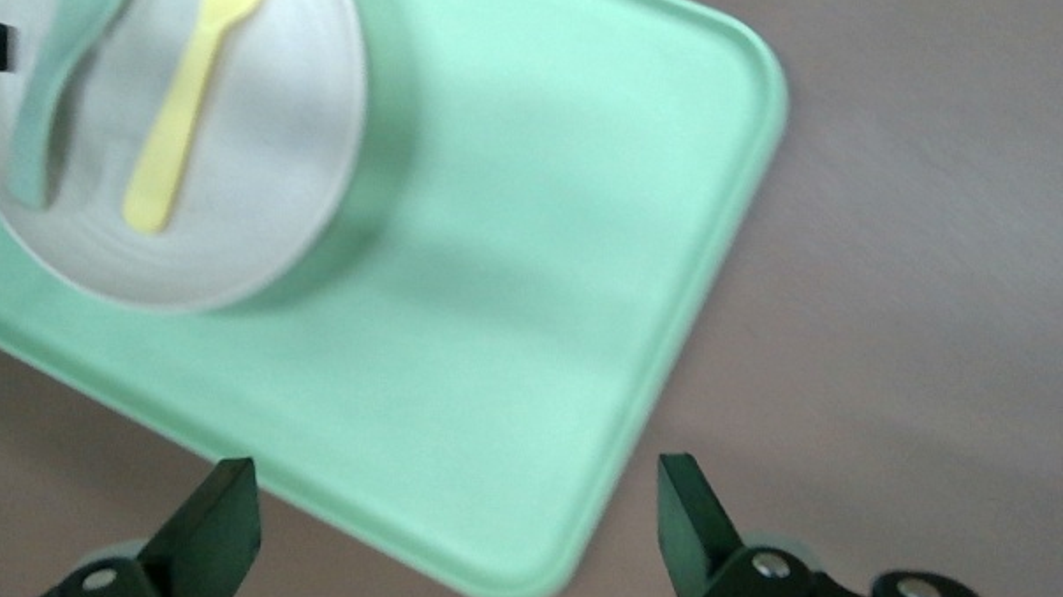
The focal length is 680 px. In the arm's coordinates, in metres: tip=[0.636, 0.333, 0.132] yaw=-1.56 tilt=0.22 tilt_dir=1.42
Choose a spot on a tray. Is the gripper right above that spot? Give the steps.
Tray: pixel (553, 307)
Where the gripper would land: (540, 337)
Offset right in the image ≈ 0.006 m
Offset up in the image ≈ 0.013 m
Image right, in the arm's axes = (cos(yaw), sin(yaw)) = (cos(-1.56), sin(-1.56)) = (0.011, -1.000)
Image up, in the arm's axes = (-sin(yaw), cos(yaw)) = (1.000, 0.011)
Move = offset right × image right + offset up × image up = 0.006 × (0.011, -1.000) + 0.013 × (1.000, 0.011) = (0.013, -0.006) m
Target = tip + move = (0.636, 0.333) + (0.013, -0.006) = (0.649, 0.327) m
Length of the move = √(0.013² + (-0.006)²) = 0.014 m
Lined up (within 0.02 m)? 0.014 < 0.02, so yes
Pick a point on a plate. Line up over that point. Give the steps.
Plate: pixel (271, 148)
Where the gripper would land: (540, 337)
Offset right in the image ≈ -0.116 m
Offset up in the image ≈ 0.081 m
Image right, in the arm's axes = (cos(yaw), sin(yaw)) = (cos(-1.56), sin(-1.56)) = (0.011, -1.000)
Image up, in the arm's axes = (-sin(yaw), cos(yaw)) = (1.000, 0.011)
Move = offset right × image right + offset up × image up = -0.116 × (0.011, -1.000) + 0.081 × (1.000, 0.011) = (0.080, 0.117) m
Target = tip + move = (0.636, 0.333) + (0.080, 0.117) = (0.716, 0.450) m
Length of the move = √(0.080² + 0.117²) = 0.142 m
Lined up before the move (within 0.02 m)? 0.142 ≥ 0.02, so no
